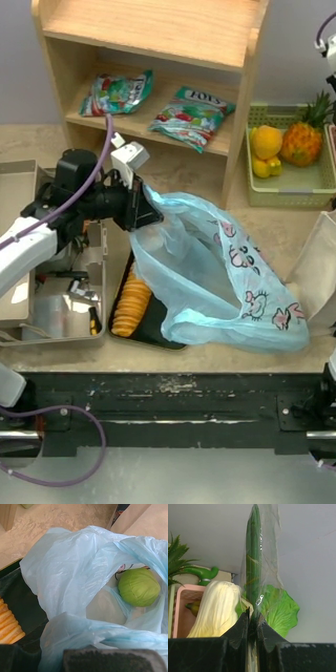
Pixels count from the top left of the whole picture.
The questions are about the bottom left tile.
Between the spot at pixel (61, 603) and the black tray at pixel (17, 596), the lens is nearest to the spot at pixel (61, 603).
The depth of the spot at pixel (71, 577) is 12 cm.
The spot at pixel (29, 605) appears at a camera distance of 33 cm.
The spot at pixel (59, 577) is at a depth of 11 cm.
The depth of the spot at pixel (141, 509) is 36 cm.
Looking through the camera, the spot at pixel (115, 523) is about 43 cm away.
